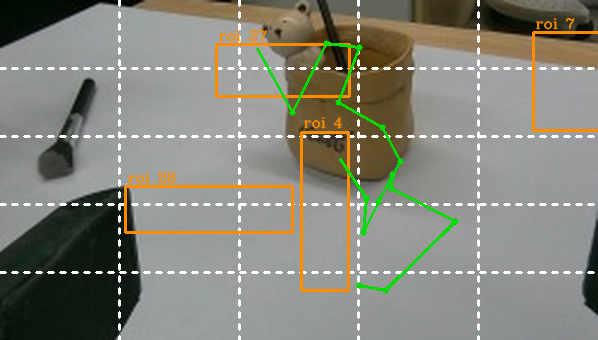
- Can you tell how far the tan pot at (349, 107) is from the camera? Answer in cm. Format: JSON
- {"value_cm": 27.9}
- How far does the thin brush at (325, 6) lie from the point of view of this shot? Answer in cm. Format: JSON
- {"value_cm": 31.7}
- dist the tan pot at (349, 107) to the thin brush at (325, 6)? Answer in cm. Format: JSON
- {"value_cm": 8.1}
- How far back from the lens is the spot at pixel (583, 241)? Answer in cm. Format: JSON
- {"value_cm": 24.9}
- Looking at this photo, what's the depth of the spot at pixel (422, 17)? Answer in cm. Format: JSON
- {"value_cm": 155.0}
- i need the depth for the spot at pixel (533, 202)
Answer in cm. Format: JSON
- {"value_cm": 27.6}
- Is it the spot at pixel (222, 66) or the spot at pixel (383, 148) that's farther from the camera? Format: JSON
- {"value": "spot at pixel (222, 66)"}
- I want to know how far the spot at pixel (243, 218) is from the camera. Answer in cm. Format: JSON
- {"value_cm": 30.1}
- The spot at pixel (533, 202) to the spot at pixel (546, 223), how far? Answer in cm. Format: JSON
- {"value_cm": 1.7}
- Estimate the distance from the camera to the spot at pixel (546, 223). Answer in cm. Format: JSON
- {"value_cm": 26.3}
